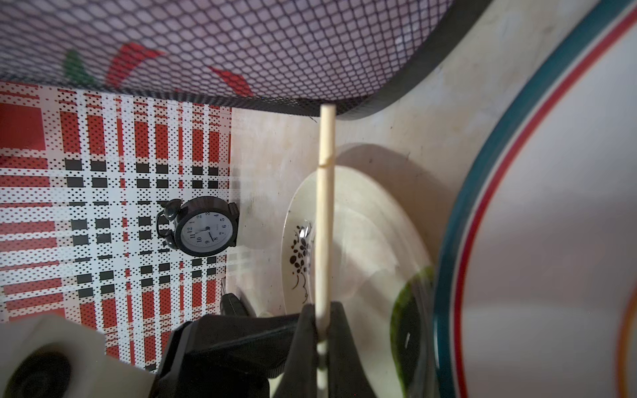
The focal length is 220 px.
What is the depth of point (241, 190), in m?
0.424
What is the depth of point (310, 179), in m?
0.163
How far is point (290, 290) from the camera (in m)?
0.204
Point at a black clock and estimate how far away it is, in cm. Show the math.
Location: (204, 220)
Endpoints: (197, 197), (197, 256)
Size in pixels = 256 - 197 = 59 px
Actual size ≈ 10.6 cm
Depth = focal length · actual size / size in pixels = 220 · 10.6 / 59 = 39.5 cm
